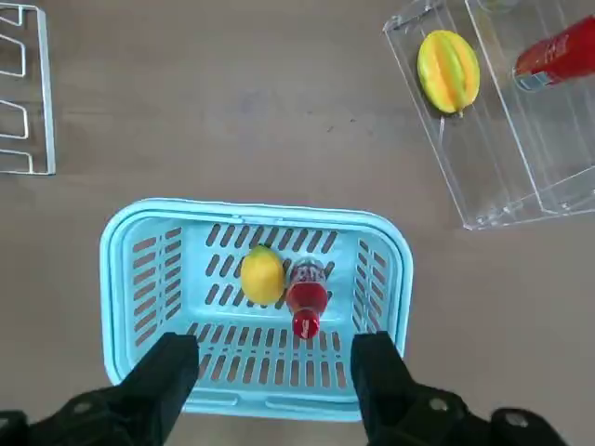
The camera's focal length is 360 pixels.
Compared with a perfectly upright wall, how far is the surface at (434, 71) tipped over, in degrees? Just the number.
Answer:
66
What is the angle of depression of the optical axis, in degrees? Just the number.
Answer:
81
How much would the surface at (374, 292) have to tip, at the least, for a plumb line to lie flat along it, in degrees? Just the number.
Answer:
6
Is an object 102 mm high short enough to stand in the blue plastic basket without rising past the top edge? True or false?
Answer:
True
